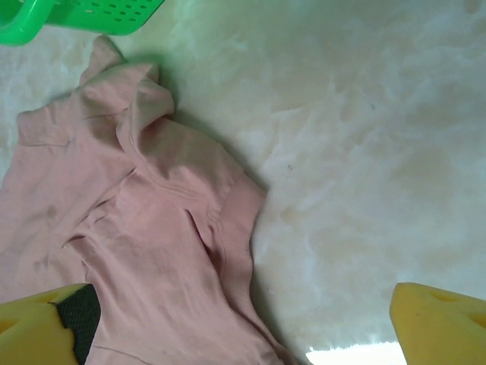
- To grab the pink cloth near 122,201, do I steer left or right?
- Left
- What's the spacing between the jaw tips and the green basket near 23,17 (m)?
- Approximately 0.20 metres
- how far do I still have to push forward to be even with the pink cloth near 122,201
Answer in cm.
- Approximately 17 centimetres
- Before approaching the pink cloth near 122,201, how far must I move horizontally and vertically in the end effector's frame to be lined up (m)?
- Left: 0.11 metres, then down: 0.06 metres
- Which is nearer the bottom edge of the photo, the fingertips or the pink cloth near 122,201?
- The fingertips
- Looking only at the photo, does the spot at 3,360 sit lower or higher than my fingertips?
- Lower
